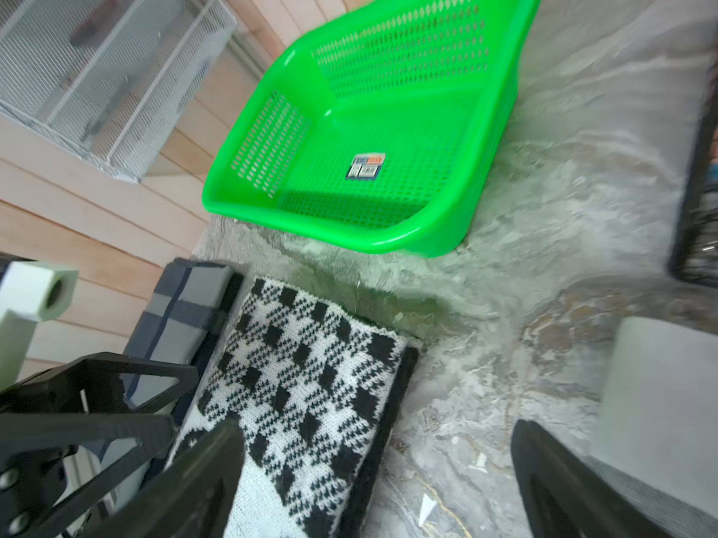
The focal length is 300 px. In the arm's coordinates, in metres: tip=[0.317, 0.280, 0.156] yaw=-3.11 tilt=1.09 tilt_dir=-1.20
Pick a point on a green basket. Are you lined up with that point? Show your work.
Green basket: at (398, 81)
Where the gripper would land, going straight down: (500, 446)
Gap right in the image ≈ -0.048 m
Gap up in the image ≈ 0.378 m
Image right, in the arm's axes = (cos(yaw), sin(yaw)) = (cos(-3.11), sin(-3.11)) = (-1.000, -0.032)
Image up, in the arm's axes = (-sin(yaw), cos(yaw)) = (0.032, -1.000)
Move = gap right * image right + gap up * image up = -0.048 * (-1.000, -0.032) + 0.378 * (0.032, -1.000) = (0.060, -0.376) m
Goal = tip + move = (0.317, 0.280) + (0.060, -0.376) = (0.377, -0.096) m
Distance to move = sqrt(0.060^2 + (-0.376)^2) = 0.381 m
Lined up (within 0.02 m)? 0.381 >= 0.02, so no
